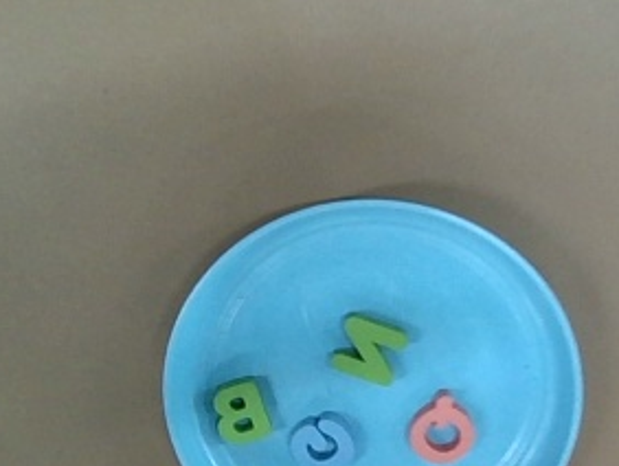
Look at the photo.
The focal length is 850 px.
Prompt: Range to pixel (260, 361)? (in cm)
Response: 42.3 centimeters

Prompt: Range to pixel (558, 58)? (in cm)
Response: 37.3 centimeters

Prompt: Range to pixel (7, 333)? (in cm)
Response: 44.3 centimeters

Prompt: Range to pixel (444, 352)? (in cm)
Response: 40.8 centimeters

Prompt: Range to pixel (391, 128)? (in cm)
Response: 39.2 centimeters

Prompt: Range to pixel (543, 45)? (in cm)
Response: 37.3 centimeters

